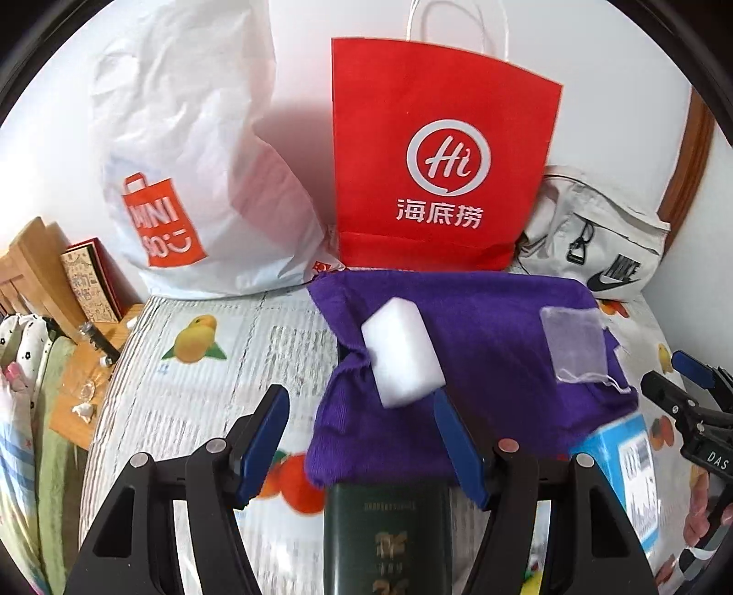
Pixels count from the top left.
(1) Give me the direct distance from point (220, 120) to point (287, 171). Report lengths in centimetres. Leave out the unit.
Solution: 10
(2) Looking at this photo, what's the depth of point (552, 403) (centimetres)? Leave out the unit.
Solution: 24
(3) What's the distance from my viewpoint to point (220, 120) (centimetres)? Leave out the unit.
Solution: 15
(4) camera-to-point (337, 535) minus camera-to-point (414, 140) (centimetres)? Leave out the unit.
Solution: -10
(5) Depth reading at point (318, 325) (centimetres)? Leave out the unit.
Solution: 30
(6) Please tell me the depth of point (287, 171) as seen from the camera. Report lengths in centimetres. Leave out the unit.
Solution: 25
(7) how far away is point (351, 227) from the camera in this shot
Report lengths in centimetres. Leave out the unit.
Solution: 31
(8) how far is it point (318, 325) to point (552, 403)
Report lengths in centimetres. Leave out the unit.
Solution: 27
